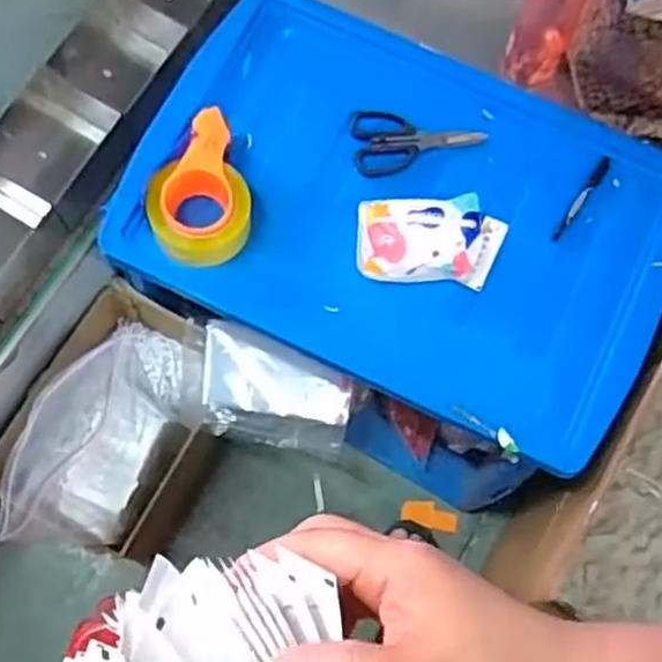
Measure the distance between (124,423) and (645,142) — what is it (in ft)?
2.574

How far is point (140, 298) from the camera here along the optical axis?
123.9 cm

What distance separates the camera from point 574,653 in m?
0.255

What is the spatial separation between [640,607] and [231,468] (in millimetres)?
674

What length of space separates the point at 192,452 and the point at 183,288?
0.361 m

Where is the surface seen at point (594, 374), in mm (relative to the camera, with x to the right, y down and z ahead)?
(316, 57, 945)

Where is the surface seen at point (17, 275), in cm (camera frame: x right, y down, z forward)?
(-41.1, -6.7, 104.5)

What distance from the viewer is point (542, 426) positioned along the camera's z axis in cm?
91.1

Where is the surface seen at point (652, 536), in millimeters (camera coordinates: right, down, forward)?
(511, 330, 1220)

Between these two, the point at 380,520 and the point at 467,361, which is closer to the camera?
the point at 467,361

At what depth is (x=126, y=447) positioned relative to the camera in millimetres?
1015

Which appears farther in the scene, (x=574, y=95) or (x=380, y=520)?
(x=380, y=520)

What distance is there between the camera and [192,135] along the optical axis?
961 millimetres

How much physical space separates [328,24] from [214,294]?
405mm

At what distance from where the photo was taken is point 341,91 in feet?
3.486

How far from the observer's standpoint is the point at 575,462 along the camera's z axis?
89.6 cm

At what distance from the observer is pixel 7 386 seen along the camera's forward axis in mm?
1087

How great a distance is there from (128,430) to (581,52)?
28.80 inches

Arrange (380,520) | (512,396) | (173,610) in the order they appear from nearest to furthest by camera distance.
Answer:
(173,610) < (512,396) < (380,520)

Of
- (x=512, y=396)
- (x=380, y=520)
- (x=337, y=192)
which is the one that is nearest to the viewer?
(x=512, y=396)

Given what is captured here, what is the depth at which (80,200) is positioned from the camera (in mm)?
1086

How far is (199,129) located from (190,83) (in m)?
0.111
